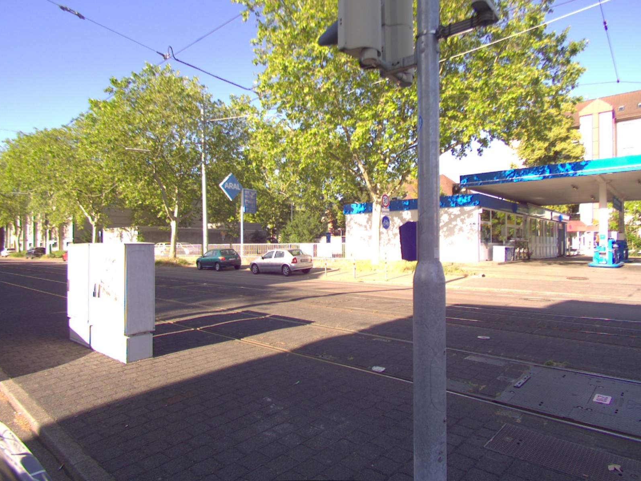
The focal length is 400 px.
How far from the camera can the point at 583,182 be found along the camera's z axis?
22110 millimetres

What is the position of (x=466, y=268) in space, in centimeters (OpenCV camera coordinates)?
(765, 143, 2083)

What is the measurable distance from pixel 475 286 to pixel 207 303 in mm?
10183

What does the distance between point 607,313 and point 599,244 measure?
1866 inches

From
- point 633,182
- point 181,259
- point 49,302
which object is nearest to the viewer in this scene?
point 49,302

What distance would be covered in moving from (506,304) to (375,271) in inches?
460

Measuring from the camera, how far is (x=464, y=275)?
17745mm

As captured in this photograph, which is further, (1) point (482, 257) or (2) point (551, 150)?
(2) point (551, 150)

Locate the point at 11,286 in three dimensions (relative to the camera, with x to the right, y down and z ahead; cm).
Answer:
(-1145, 166, 1484)

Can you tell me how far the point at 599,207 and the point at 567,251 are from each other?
512 inches

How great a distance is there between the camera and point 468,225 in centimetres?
2308

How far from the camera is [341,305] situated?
9.16 metres

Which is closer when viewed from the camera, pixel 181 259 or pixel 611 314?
pixel 611 314

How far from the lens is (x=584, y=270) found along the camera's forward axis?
61.3 feet

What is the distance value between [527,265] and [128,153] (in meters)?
27.7

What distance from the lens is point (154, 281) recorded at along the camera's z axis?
496 centimetres

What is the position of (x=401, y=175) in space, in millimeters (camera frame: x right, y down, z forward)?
(4017, -3106, 19698)

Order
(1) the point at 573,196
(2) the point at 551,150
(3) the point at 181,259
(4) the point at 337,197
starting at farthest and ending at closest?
(4) the point at 337,197 → (2) the point at 551,150 → (3) the point at 181,259 → (1) the point at 573,196

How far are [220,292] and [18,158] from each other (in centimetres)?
4944

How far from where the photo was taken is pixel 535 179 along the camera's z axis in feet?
67.6

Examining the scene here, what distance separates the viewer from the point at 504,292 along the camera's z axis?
1322cm

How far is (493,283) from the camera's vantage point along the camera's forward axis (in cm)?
1538
